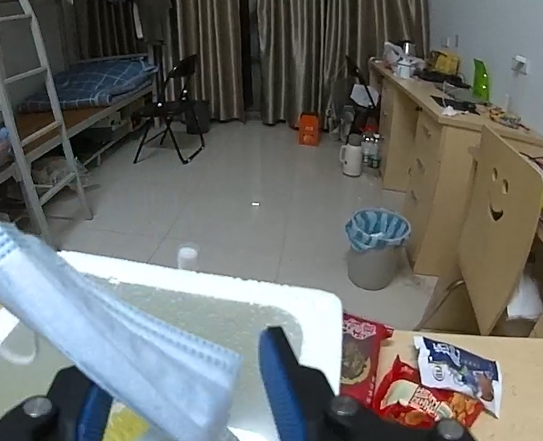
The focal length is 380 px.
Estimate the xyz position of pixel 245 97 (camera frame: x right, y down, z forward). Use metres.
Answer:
(-0.219, -1.214, 3.569)

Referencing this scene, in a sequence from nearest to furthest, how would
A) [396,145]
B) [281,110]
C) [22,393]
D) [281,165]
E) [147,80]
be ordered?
[22,393] → [396,145] → [281,165] → [147,80] → [281,110]

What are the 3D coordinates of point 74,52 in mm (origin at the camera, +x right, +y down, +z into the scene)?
(-1907, -1763, 3160)

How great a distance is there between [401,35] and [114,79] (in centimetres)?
251.5

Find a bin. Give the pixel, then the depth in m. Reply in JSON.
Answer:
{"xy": [379, 244], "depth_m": 1.443}

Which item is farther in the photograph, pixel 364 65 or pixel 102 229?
pixel 364 65

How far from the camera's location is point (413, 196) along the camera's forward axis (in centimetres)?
172.6

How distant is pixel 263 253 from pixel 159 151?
1.53 meters

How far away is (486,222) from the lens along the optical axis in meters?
0.84

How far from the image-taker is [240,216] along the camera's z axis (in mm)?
2032

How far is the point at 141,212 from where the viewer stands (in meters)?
2.02

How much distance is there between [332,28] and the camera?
9.679 feet

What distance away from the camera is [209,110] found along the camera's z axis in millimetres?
3350

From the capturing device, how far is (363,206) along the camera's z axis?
7.220 feet

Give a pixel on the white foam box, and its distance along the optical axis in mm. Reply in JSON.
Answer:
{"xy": [317, 311], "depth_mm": 185}

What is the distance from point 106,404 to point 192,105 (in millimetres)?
3017

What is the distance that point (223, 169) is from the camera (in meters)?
2.56

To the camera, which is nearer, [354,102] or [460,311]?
[460,311]

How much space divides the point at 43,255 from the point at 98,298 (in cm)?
1.9
